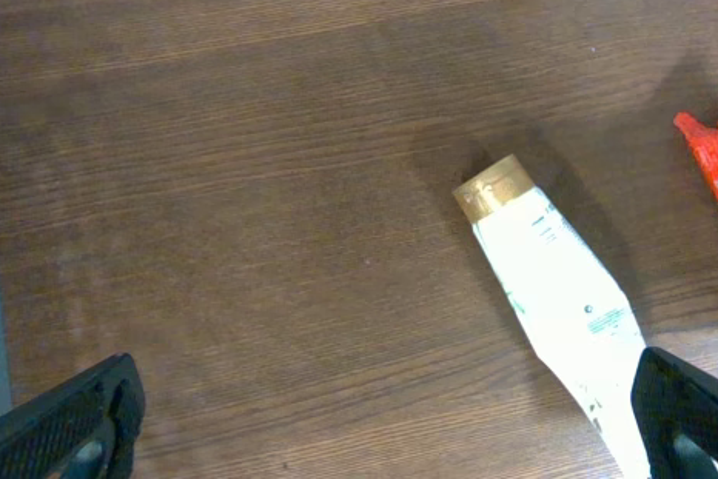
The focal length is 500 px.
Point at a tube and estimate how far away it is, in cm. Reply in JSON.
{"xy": [566, 296], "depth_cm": 30.6}
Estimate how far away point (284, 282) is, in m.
0.343
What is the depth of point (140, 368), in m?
0.331
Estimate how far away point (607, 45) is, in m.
0.379
